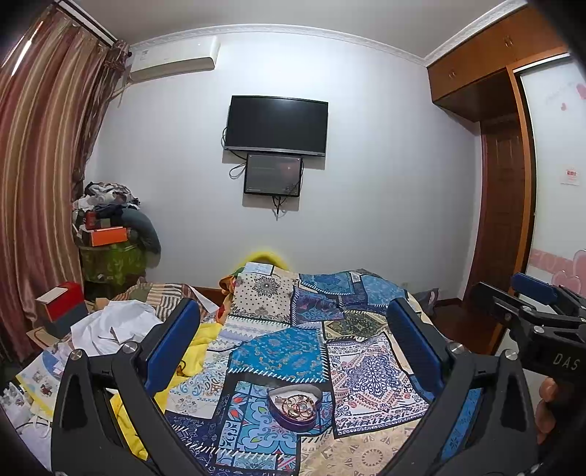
Q1. Depth reading at the purple heart-shaped box at column 295, row 406?
1) 308 mm
2) 578 mm
A1. 1) 308 mm

Q2. distance from camera to the yellow cloth at column 197, row 351?
1) 508 mm
2) 967 mm
A2. 1) 508 mm

Q3. Judge whether the patchwork bedspread at column 366, row 370 lies more than 220 mm away from the camera.
1) Yes
2) No
A3. 1) Yes

Q4. how far away is the spot at pixel column 271, row 376 from the camera in this shot
1) 277 mm
2) 401 mm
A4. 2) 401 mm

Q5. what is distance of the spot at pixel column 156, row 332 to the camera
1) 82 mm
2) 26 mm
3) 144 mm
4) 46 mm
A5. 1) 82 mm

Q6. In this picture, how far from the camera is the spot at pixel column 267, row 283?
1) 844 mm
2) 1550 mm
3) 460 mm
A6. 1) 844 mm

Q7. how far away is the spot at pixel column 294, row 188 from the camera in this shot
1) 3329 mm
2) 2279 mm
3) 1560 mm
4) 4863 mm
A7. 3) 1560 mm

